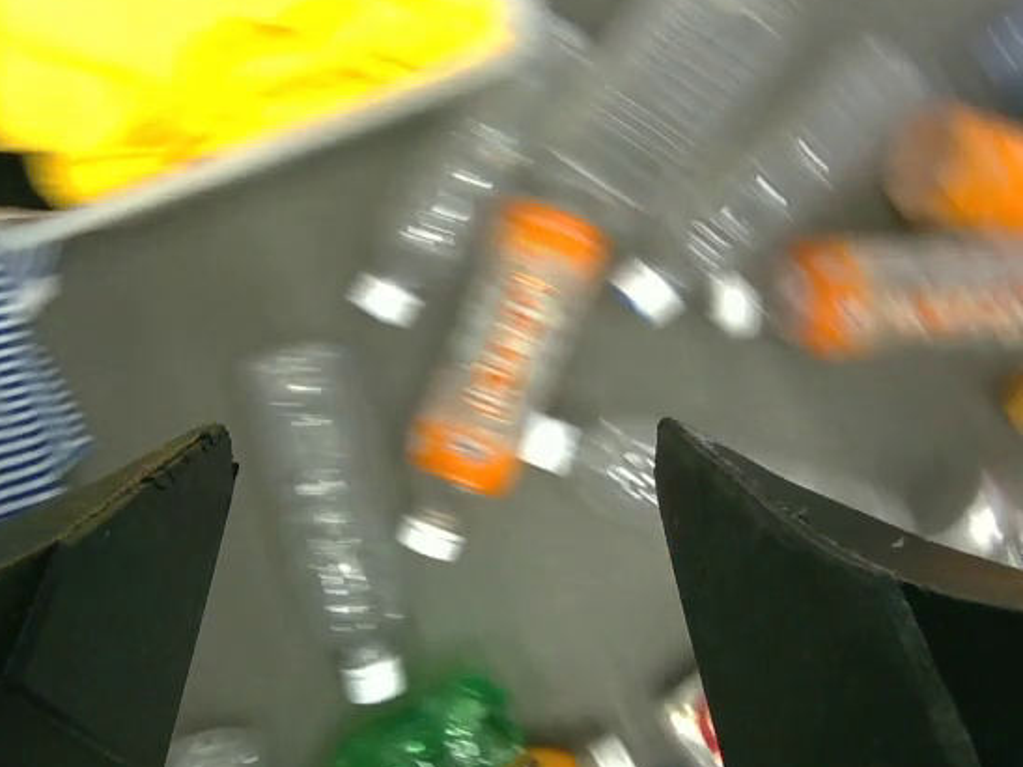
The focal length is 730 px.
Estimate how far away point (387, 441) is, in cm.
47.5
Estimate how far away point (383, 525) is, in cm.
46.6
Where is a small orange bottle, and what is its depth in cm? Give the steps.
Location: (954, 168)
Opposite edges: (953, 105), (953, 226)
Size in the image = 226 - 105 = 121 px
Real size ≈ 7.0 cm
Depth = focal length × real size / size in the image = 730 × 7.0 / 121 = 42.2 cm
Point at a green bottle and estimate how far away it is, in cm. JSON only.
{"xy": [448, 736], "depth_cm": 39.8}
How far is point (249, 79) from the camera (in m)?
0.37
